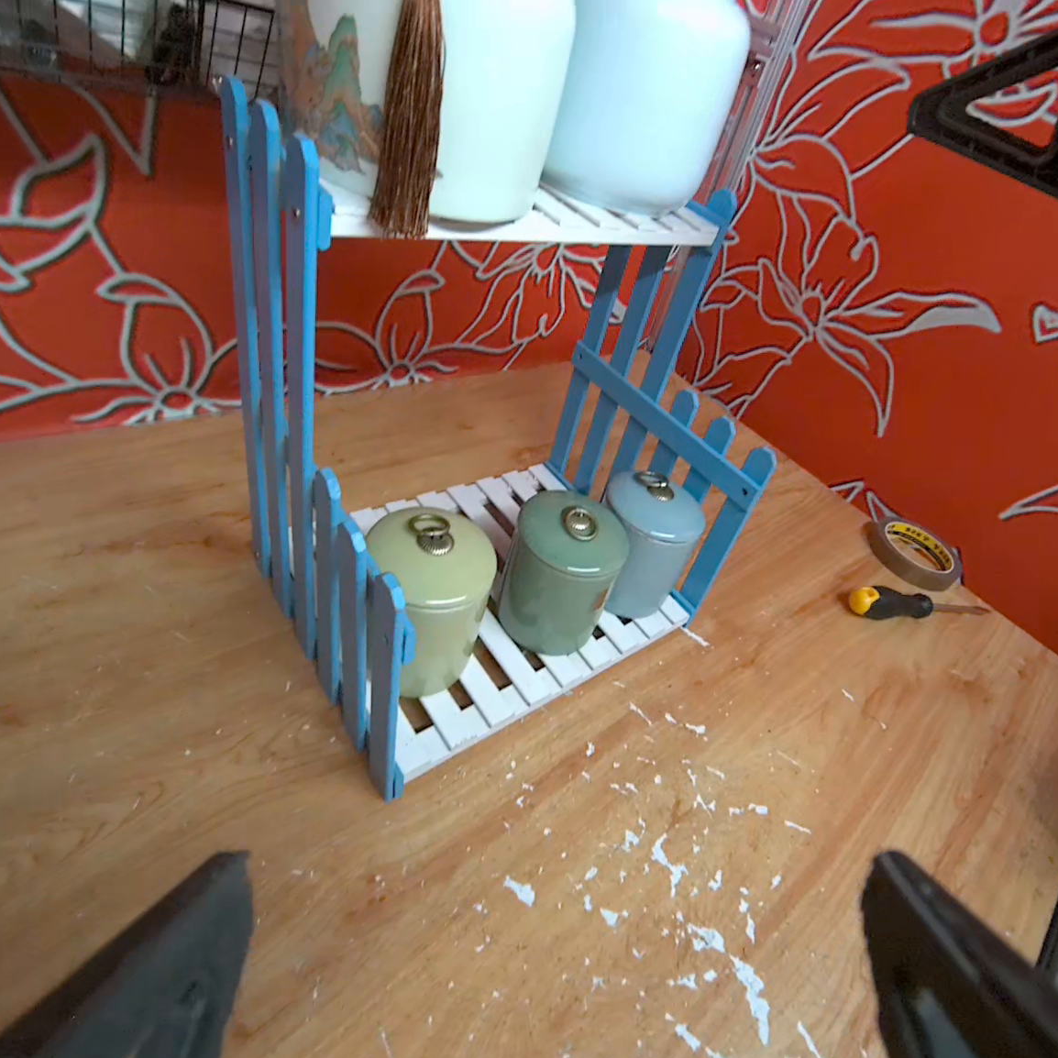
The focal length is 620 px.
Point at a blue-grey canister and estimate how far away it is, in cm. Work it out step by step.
Position in the image: (659, 512)
Edges: (654, 473), (655, 611)
Size in pixels = √((655 − 654)² + (611 − 473)²) = 138 px
Actual size ≈ 10.6 cm
Depth = focal length × actual size / size in pixels = 620 × 10.6 / 138 = 47.6 cm
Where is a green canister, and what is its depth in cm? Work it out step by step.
Position in the image: (567, 557)
Edges: (534, 652), (586, 497)
Size in pixels = √((586 − 534)² + (652 − 497)²) = 163 px
Actual size ≈ 11.0 cm
Depth = focal length × actual size / size in pixels = 620 × 11.0 / 163 = 41.8 cm
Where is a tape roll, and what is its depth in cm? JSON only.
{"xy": [909, 550], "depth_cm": 73.2}
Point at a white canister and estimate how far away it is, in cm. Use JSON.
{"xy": [659, 57], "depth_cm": 30.5}
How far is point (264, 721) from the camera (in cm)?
37.8
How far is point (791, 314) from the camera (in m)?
0.864
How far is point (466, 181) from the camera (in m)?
0.270
